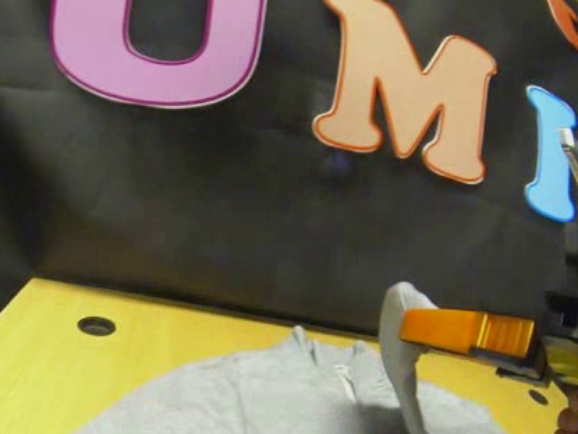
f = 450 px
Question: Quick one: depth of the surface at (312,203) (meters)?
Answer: Roughly 0.680 meters.

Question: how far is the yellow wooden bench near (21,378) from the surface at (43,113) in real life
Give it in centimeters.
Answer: Roughly 41.5 centimeters.

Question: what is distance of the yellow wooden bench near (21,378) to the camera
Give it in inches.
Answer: Roughly 14.7 inches.

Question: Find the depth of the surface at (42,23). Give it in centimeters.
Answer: Roughly 52.0 centimeters.

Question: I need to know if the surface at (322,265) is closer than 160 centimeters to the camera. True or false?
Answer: True.

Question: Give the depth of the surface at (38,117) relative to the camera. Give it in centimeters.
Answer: Roughly 55.1 centimeters.

